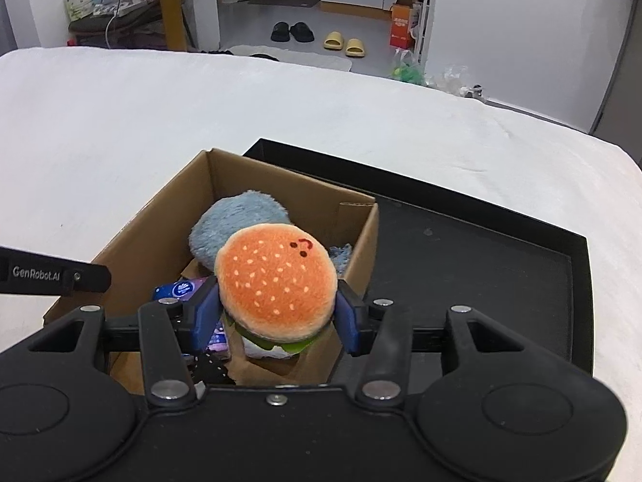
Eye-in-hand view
The span of the orange plush burger from edge to edge is 4.0 centimeters.
Between the orange plush burger and the black tray, the greater distance from the camera belongs to the black tray.
